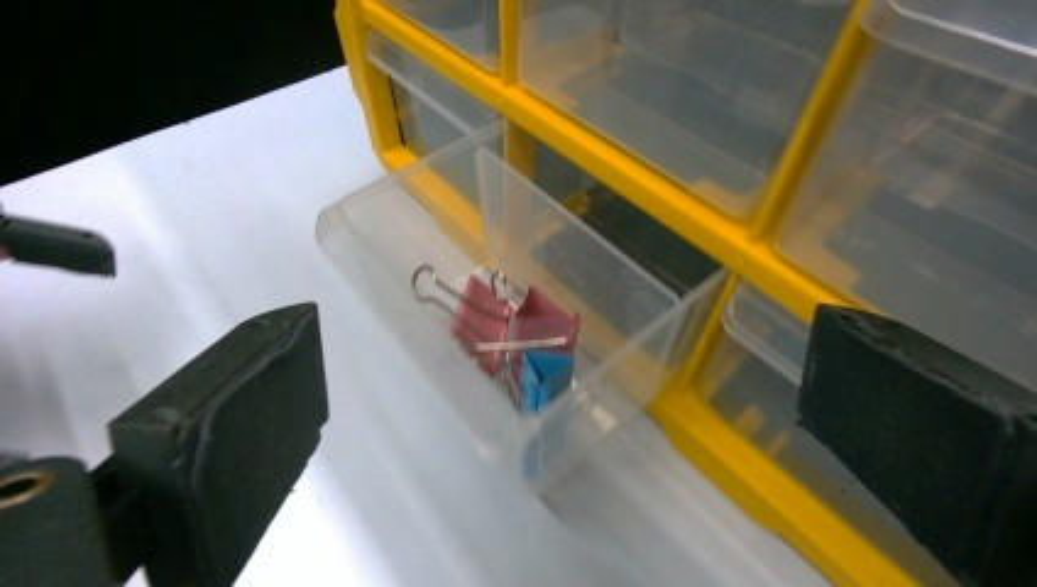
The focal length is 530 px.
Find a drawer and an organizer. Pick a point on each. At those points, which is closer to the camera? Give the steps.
Drawer: pixel (409, 226), depth ≈ 23.3 cm
Organizer: pixel (808, 128), depth ≈ 13.3 cm
Compare the depths: 13.3 < 23.3
Closer to the camera: organizer
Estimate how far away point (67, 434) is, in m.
0.252
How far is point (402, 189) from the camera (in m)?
0.219
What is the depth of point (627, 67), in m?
0.174
